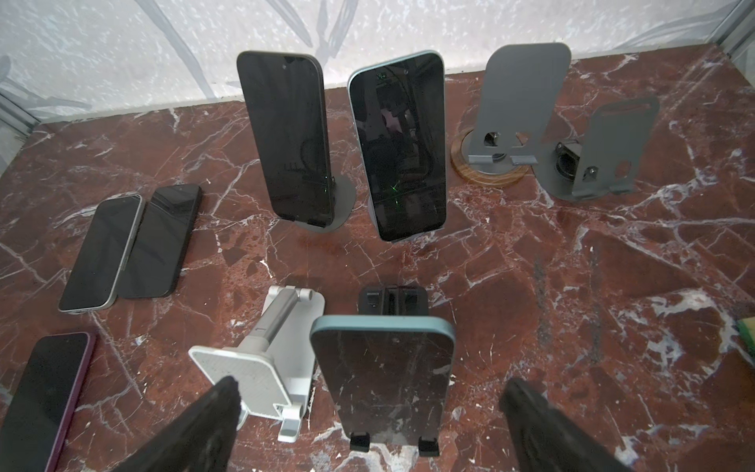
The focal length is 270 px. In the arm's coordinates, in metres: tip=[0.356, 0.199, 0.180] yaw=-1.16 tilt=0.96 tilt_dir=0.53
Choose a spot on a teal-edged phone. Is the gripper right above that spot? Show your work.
Teal-edged phone: at (383, 358)
Spot straight below the gripper: (383, 388)
Offset right in the picture ≈ 0.002 m
Offset up in the picture ≈ 0.013 m
Picture right, in the arm's axes = (cos(yaw), sin(yaw)) = (cos(-1.16), sin(-1.16)) = (0.399, -0.917)
Picture up, in the arm's axes = (-sin(yaw), cos(yaw)) = (0.917, 0.399)
Move = offset right * picture right + offset up * picture up = 0.002 * (0.399, -0.917) + 0.013 * (0.917, 0.399) = (0.013, 0.003) m
New position = tip + move = (0.356, 0.199) + (0.013, 0.003) = (0.369, 0.202) m
Length of the move = sqrt(0.013^2 + 0.003^2) = 0.013 m
Lined up (within 0.02 m)? 0.013 < 0.02, so yes
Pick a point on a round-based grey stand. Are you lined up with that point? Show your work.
Round-based grey stand: at (344, 190)
Spot straight below the gripper: (383, 388)
Offset right in the picture ≈ -0.053 m
Offset up in the picture ≈ 0.211 m
Picture right, in the arm's axes = (cos(yaw), sin(yaw)) = (cos(-1.16), sin(-1.16)) = (0.399, -0.917)
Picture up, in the arm's axes = (-sin(yaw), cos(yaw)) = (0.917, 0.399)
Move = offset right * picture right + offset up * picture up = -0.053 * (0.399, -0.917) + 0.211 * (0.917, 0.399) = (0.172, 0.133) m
New position = tip + move = (0.356, 0.199) + (0.172, 0.133) = (0.528, 0.332) m
Length of the move = sqrt(0.172^2 + 0.133^2) = 0.217 m
Lined up (within 0.02 m)? 0.217 >= 0.02, so no
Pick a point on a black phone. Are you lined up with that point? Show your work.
Black phone: at (281, 79)
Spot straight below the gripper: (383, 388)
Offset right in the picture ≈ -0.066 m
Offset up in the picture ≈ 0.199 m
Picture right, in the arm's axes = (cos(yaw), sin(yaw)) = (cos(-1.16), sin(-1.16)) = (0.399, -0.917)
Picture up, in the arm's axes = (-sin(yaw), cos(yaw)) = (0.917, 0.399)
Move = offset right * picture right + offset up * picture up = -0.066 * (0.399, -0.917) + 0.199 * (0.917, 0.399) = (0.156, 0.140) m
New position = tip + move = (0.356, 0.199) + (0.156, 0.140) = (0.512, 0.339) m
Length of the move = sqrt(0.156^2 + 0.140^2) = 0.210 m
Lined up (within 0.02 m)? 0.210 >= 0.02, so no
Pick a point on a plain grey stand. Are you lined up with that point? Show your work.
Plain grey stand: at (525, 69)
Spot straight below the gripper: (383, 388)
Offset right in the picture ≈ 0.134 m
Offset up in the picture ≈ 0.231 m
Picture right, in the arm's axes = (cos(yaw), sin(yaw)) = (cos(-1.16), sin(-1.16)) = (0.399, -0.917)
Picture up, in the arm's axes = (-sin(yaw), cos(yaw)) = (0.917, 0.399)
Move = offset right * picture right + offset up * picture up = 0.134 * (0.399, -0.917) + 0.231 * (0.917, 0.399) = (0.265, -0.031) m
New position = tip + move = (0.356, 0.199) + (0.265, -0.031) = (0.621, 0.168) m
Length of the move = sqrt(0.265^2 + (-0.031)^2) = 0.267 m
Lined up (within 0.02 m)? 0.267 >= 0.02, so no
